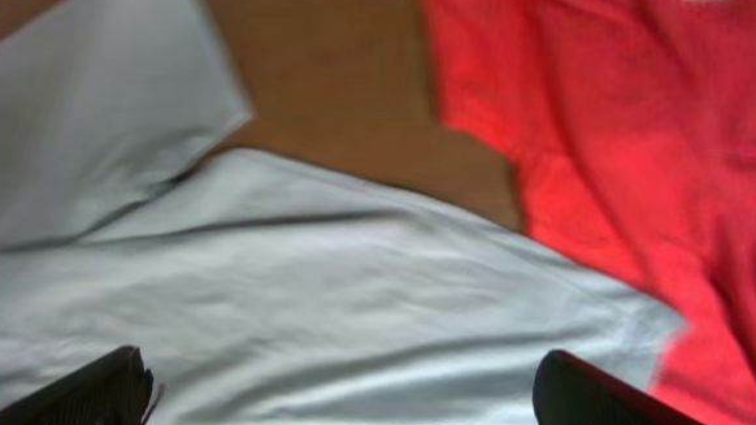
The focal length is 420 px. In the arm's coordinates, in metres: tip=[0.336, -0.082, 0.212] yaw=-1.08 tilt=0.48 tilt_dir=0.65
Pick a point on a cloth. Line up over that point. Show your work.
Cloth: pixel (596, 74)
Spot straight below the gripper: (366, 275)
Offset right in the image ≈ 0.158 m
Offset up in the image ≈ 0.140 m
Image right, in the arm's axes = (cos(yaw), sin(yaw)) = (cos(-1.08), sin(-1.08)) = (0.471, -0.882)
Image up, in the arm's axes = (-sin(yaw), cos(yaw)) = (0.882, 0.471)
Move = offset right * image right + offset up * image up = 0.158 * (0.471, -0.882) + 0.140 * (0.882, 0.471) = (0.198, -0.073) m
Target = tip + move = (0.336, -0.082) + (0.198, -0.073) = (0.534, -0.155) m
Length of the move = sqrt(0.198^2 + (-0.073)^2) = 0.211 m
Lined up before the move (within 0.02 m)? 0.211 >= 0.02, so no
